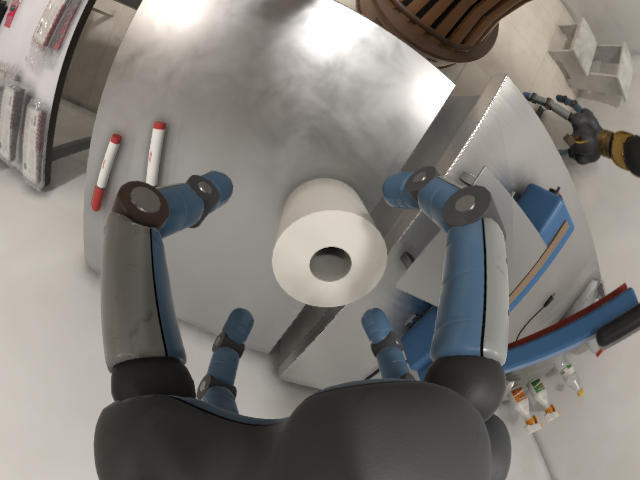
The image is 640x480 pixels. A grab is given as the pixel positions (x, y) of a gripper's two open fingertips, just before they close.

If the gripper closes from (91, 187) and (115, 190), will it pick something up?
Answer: Yes

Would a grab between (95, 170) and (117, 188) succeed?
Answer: Yes

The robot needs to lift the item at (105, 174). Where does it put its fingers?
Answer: [[97, 166], [117, 182]]

